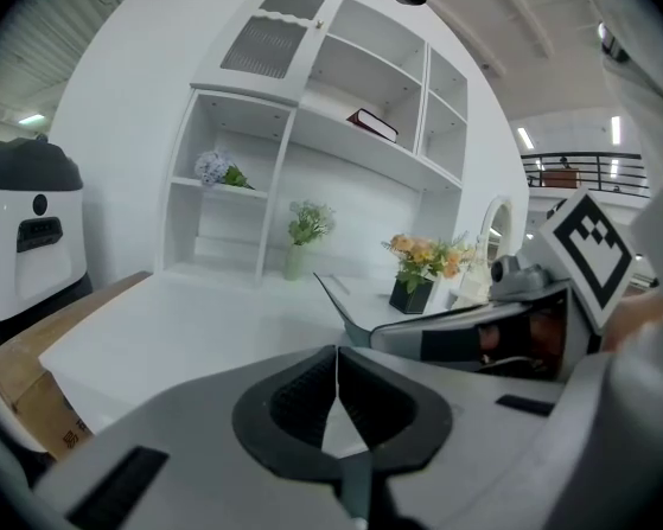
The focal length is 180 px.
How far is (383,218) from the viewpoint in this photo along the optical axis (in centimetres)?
81.9

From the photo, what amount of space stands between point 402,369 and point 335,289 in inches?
21.59

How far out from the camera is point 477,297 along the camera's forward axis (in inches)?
40.60

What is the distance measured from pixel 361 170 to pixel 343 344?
2.292 ft

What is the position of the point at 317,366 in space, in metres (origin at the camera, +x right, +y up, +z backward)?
(-0.007, -0.052, -0.084)

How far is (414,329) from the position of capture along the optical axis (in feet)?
0.33

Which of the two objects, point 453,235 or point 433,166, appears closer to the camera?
point 433,166

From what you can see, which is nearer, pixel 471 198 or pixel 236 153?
pixel 236 153

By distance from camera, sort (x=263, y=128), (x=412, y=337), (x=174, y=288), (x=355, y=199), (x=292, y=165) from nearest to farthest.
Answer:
(x=412, y=337) → (x=174, y=288) → (x=263, y=128) → (x=292, y=165) → (x=355, y=199)

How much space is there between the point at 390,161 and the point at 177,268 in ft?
2.64

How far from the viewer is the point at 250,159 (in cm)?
57.3

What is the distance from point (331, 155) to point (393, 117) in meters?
0.33

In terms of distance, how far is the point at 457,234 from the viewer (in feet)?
2.21

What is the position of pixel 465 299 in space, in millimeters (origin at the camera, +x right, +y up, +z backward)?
(916, -243, -1044)

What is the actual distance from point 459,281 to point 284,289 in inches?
50.10

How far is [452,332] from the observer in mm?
86

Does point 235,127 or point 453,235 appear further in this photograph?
point 453,235

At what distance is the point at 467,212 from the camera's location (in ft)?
3.32

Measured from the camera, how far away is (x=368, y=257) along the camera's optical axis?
0.84m

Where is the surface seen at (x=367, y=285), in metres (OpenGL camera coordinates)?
(0.151, -0.087, -0.751)

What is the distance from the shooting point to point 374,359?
8.6 centimetres

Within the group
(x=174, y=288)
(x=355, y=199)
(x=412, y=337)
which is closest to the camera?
(x=412, y=337)

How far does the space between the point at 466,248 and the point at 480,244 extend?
3.595 ft
